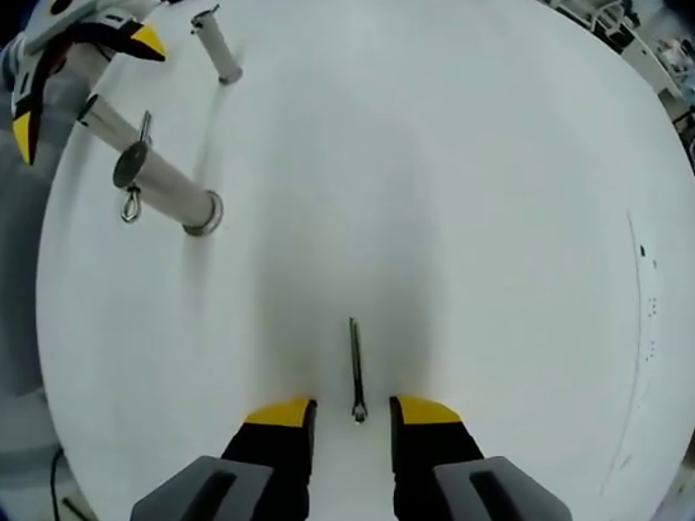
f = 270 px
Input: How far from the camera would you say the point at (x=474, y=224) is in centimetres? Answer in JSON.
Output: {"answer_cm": 13.3}
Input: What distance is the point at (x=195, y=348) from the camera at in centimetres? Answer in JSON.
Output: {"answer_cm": 12.2}
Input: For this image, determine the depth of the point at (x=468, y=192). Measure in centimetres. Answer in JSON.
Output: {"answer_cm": 13.6}
